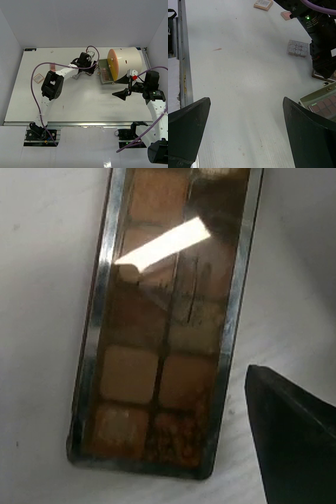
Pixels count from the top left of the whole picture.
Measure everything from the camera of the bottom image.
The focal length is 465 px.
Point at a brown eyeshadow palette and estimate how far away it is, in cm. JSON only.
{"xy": [168, 284], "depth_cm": 16.0}
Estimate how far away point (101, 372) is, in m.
0.16
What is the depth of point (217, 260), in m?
0.16
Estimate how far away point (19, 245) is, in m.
0.16
